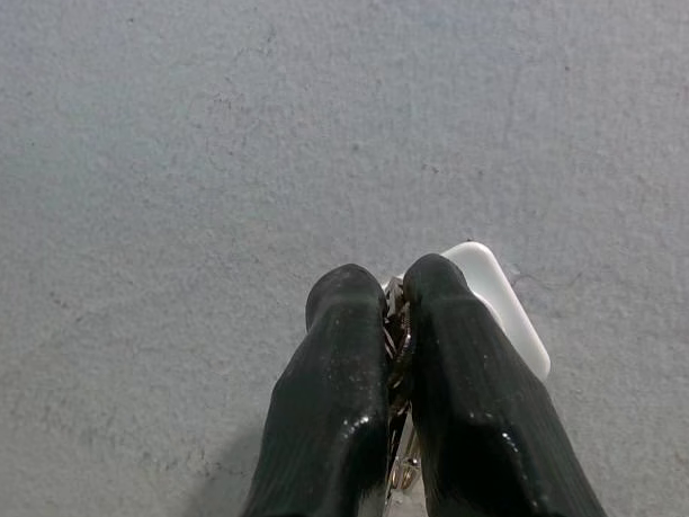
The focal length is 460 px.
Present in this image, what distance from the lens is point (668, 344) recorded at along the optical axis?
107 millimetres

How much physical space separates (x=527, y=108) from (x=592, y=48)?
20 mm

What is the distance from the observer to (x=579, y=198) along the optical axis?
11.2cm

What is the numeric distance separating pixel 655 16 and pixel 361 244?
0.089 m

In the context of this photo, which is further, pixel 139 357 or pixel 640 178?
pixel 139 357

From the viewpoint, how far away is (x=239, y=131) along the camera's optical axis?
0.450 feet

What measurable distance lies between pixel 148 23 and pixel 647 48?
0.142 meters

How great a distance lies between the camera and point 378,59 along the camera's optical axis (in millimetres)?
126

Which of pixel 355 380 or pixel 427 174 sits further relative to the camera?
pixel 427 174

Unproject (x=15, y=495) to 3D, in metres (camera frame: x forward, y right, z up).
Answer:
(0.155, -0.110, -0.079)

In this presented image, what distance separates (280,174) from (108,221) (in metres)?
0.060

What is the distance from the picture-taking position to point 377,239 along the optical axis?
0.412 feet

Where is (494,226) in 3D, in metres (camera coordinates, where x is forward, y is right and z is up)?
(0.117, 0.039, 0.008)

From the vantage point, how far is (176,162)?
0.467 feet

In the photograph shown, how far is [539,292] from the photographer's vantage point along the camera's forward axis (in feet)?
0.375

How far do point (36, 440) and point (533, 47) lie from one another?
192 mm

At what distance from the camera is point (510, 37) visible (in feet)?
0.382

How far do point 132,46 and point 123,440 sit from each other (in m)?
0.125

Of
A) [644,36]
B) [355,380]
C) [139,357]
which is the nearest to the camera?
[355,380]

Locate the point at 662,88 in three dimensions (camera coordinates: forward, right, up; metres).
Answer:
(0.108, 0.075, 0.040)

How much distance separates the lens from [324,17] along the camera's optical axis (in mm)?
130

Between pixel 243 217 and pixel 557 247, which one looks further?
pixel 243 217

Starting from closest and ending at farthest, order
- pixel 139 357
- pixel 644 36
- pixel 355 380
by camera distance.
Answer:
1. pixel 355 380
2. pixel 644 36
3. pixel 139 357
